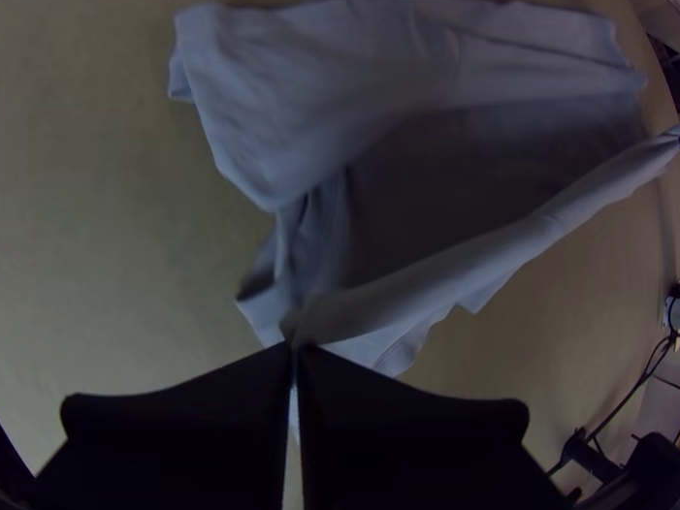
[request] Kindly provide the distance between point (301, 252) and point (317, 277).
[A] 1.9 cm
[B] 0.9 cm
[reply] A
[request] Point (511, 145) closer than point (81, 311)?
[A] No
[B] Yes
[reply] A
[request] What distance is point (141, 157) from the camera at?
[A] 191.2 cm
[B] 88.9 cm
[C] 41.3 cm
[D] 19.2 cm
[reply] D
[request] Where along the depth axis is point (301, 252), counting from the camera?
[A] 44.0 cm
[B] 91.1 cm
[C] 21.3 cm
[reply] C
[request] From this vantage point, how far off is point (317, 277)?
[A] 21.3 cm
[B] 32.4 cm
[reply] A
[request] Estimate depth: point (138, 302).
[A] 5.3 cm
[B] 10.3 cm
[C] 2.7 cm
[D] 20.1 cm
[reply] D
